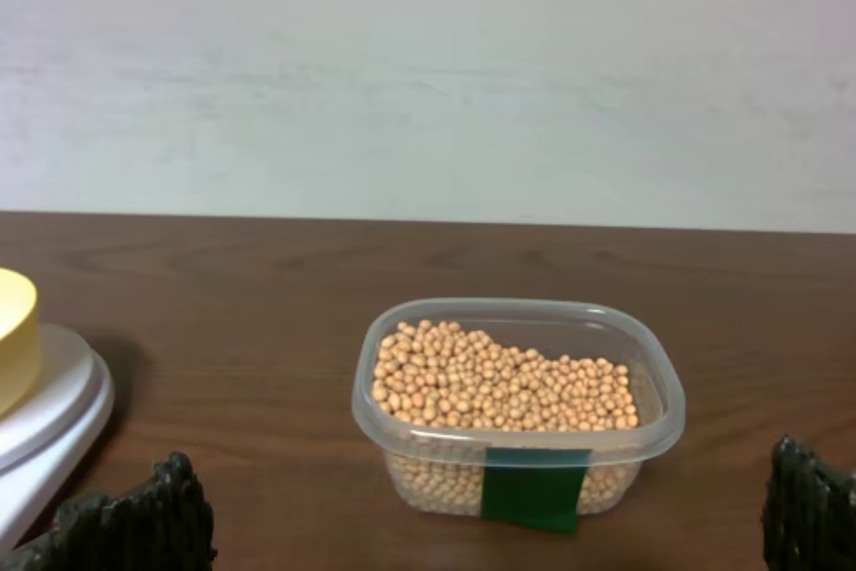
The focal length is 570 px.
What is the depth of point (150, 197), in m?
0.59
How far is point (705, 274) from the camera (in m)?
0.55
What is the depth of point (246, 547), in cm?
27.1
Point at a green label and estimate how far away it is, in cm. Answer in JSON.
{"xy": [531, 495], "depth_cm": 27.1}
